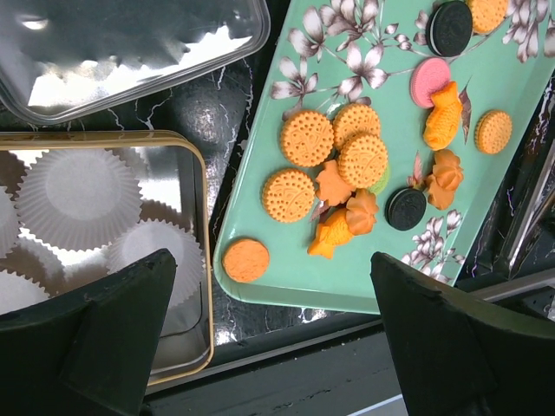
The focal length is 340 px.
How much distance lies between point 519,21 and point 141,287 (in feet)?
1.43

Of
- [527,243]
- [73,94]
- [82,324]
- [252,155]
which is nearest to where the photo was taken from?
[82,324]

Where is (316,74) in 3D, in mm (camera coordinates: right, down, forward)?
(31, -114, 281)

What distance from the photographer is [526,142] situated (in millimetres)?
414

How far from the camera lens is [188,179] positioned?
10.58 inches

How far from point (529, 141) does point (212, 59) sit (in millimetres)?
398

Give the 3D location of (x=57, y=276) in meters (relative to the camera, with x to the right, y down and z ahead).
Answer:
(-0.169, 0.050, 0.255)

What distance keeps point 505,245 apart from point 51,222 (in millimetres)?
522

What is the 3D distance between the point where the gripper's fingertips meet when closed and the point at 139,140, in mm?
117

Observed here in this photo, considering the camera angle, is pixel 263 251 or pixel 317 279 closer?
pixel 263 251

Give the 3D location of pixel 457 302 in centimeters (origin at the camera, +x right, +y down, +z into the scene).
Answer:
(4.7, 2.4, 8.8)

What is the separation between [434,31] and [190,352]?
35.1cm

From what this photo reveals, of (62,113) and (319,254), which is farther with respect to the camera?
(319,254)

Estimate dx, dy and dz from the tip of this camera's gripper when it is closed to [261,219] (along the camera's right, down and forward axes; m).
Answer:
(-0.014, -0.012, 0.154)

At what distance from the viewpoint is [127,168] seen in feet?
0.73

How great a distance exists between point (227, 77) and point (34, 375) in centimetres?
23.8

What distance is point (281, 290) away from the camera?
33.4 cm

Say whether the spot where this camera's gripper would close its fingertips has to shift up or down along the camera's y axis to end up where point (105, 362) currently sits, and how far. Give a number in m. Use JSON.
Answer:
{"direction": "down", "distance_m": 0.021}

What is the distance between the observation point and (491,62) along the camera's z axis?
347 millimetres

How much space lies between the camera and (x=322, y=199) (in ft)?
1.00

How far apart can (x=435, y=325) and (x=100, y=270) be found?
256 mm

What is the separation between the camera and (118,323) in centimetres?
9.6

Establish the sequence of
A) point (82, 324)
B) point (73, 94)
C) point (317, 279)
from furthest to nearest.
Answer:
point (317, 279), point (73, 94), point (82, 324)

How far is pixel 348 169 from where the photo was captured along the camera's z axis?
293 mm

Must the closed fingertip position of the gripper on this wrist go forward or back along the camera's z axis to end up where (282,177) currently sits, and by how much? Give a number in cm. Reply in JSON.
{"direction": "forward", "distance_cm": 13.8}

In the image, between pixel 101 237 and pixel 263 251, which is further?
pixel 263 251

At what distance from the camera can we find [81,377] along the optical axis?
0.08 m
